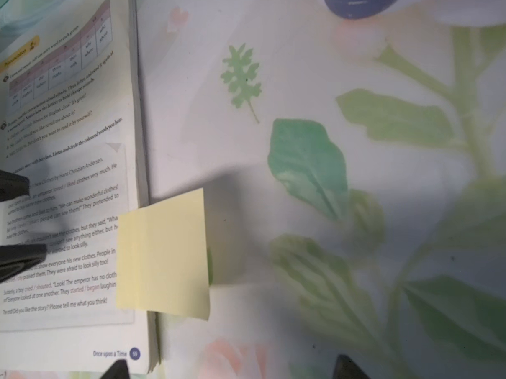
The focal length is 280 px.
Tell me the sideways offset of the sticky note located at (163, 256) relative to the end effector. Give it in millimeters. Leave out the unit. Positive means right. -29
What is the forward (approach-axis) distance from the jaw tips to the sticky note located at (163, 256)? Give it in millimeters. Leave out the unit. 51
